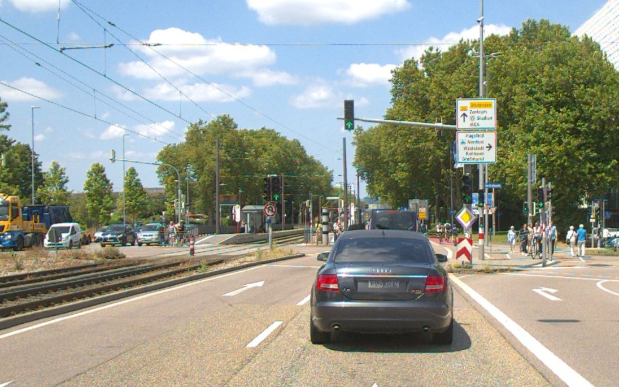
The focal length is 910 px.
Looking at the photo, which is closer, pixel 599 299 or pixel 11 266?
pixel 599 299

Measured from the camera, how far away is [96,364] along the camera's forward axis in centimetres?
996

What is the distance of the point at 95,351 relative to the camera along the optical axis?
36.1 feet

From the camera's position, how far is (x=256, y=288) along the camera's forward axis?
2148 cm

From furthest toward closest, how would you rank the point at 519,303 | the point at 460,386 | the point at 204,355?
the point at 519,303
the point at 204,355
the point at 460,386

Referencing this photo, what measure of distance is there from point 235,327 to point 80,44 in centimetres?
1087

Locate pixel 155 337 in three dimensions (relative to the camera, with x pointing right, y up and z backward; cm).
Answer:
(-204, -183, -1235)

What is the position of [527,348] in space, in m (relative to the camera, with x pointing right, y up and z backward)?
(2.71, -1.85, -11.13)

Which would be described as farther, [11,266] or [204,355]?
[11,266]

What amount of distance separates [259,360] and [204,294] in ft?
31.7

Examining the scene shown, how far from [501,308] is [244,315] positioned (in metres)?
4.73

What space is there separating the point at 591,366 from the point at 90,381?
5187mm

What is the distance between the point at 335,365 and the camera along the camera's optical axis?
9.90 m

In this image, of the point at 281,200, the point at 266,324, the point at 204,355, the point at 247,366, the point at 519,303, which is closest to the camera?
the point at 247,366

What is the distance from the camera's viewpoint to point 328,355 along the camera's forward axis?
10693 mm

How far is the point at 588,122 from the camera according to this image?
239ft

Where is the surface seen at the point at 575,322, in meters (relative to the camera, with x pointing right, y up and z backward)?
(4.21, -1.95, -14.10)

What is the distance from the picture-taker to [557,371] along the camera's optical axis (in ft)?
30.3

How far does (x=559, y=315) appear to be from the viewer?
15215 mm

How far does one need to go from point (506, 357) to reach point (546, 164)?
66484 mm

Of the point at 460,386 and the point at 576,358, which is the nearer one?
the point at 460,386

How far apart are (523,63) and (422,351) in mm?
69962

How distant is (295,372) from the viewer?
31.7 feet
